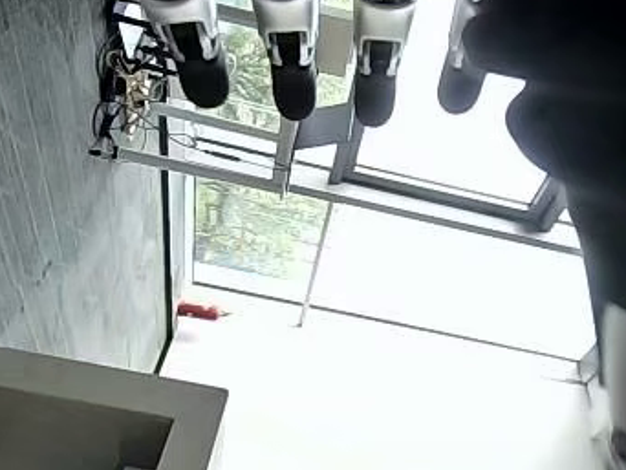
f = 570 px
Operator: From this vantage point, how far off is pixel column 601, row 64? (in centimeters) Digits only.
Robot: 7.3
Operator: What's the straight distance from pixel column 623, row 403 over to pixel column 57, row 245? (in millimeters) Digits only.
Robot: 1954
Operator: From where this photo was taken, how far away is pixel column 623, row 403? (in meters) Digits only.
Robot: 0.132
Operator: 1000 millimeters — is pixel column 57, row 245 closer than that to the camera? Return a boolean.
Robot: False
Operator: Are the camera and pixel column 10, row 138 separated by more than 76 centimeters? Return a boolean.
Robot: True
